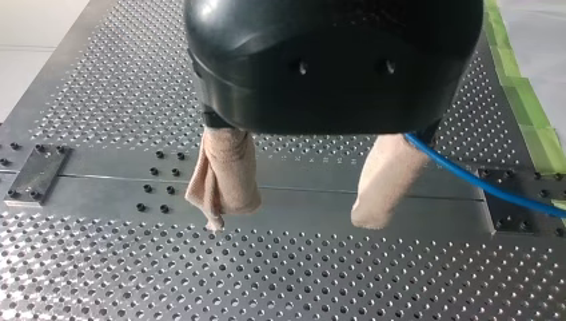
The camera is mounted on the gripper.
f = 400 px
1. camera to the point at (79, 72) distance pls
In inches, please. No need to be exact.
27
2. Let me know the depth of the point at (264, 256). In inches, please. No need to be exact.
19
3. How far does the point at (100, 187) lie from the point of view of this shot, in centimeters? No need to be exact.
54
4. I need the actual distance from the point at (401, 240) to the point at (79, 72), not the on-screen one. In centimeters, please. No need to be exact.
59
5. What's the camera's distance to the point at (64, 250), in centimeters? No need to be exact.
48
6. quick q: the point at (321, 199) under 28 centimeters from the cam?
No
